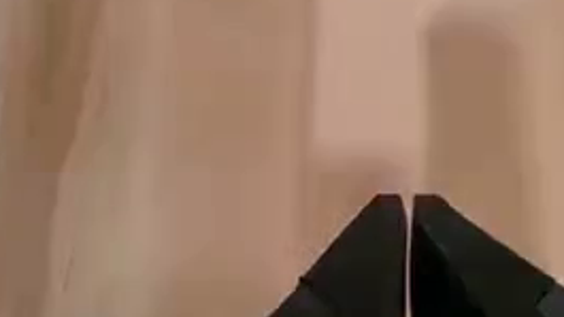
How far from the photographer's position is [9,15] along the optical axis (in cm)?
21.4

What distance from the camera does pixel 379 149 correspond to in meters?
0.222

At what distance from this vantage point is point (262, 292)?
20.9cm

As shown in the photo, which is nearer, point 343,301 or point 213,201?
point 343,301

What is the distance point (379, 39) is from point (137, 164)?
89mm

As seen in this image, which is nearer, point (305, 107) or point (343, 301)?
point (343, 301)

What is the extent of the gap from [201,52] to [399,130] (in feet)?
0.225

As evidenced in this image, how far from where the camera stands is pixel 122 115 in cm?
21.3

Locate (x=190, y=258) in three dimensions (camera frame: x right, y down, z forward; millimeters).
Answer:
(-26, 29, 208)

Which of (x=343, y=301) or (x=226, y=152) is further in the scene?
(x=226, y=152)

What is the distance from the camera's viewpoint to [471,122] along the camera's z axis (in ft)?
0.749

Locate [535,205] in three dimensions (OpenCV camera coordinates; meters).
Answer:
(0.085, 0.016, 0.226)

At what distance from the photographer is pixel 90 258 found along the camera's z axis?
20.6cm

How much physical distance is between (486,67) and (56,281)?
153mm

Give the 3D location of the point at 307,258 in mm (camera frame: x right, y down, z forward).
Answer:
(8, 30, 213)

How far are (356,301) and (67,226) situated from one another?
0.499 feet

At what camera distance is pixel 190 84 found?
0.218 m

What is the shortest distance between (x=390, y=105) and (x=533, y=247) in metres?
0.066

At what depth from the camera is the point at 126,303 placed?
20.5cm

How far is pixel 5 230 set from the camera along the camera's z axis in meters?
0.203
